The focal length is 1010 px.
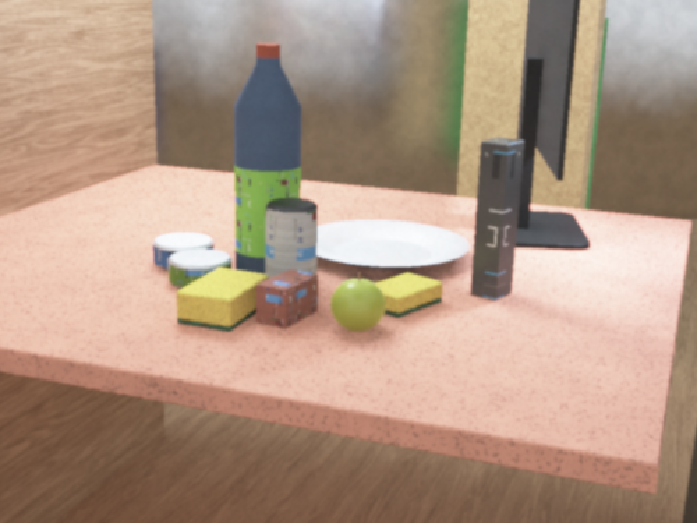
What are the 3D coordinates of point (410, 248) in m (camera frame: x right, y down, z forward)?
(0.094, -0.019, 1.524)

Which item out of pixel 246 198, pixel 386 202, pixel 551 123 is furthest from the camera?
pixel 386 202

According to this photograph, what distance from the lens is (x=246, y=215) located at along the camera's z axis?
132.2 centimetres

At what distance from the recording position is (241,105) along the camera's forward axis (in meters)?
1.289

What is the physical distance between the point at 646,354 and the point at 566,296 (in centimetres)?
21.1

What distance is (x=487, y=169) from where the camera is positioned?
4.182 ft

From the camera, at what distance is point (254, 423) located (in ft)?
7.686

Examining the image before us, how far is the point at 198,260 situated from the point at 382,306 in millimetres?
288

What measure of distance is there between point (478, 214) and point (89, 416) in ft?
3.371

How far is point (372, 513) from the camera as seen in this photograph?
6.463 feet

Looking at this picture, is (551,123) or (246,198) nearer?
(246,198)

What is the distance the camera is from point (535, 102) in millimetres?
1577

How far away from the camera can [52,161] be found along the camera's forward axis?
176.6 centimetres

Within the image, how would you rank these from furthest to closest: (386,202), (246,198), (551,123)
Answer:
1. (386,202)
2. (551,123)
3. (246,198)

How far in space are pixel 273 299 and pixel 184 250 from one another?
0.247 metres

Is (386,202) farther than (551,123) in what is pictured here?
Yes

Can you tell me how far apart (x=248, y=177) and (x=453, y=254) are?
336mm

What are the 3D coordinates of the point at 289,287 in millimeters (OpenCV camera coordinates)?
(-69, 31, 1181)

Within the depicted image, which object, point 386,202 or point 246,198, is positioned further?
point 386,202

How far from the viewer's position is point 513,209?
4.261ft

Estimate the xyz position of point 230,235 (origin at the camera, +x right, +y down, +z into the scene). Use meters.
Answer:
(-0.185, -0.042, 1.585)

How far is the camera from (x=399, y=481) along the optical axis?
2.096 m

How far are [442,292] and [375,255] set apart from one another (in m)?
0.173
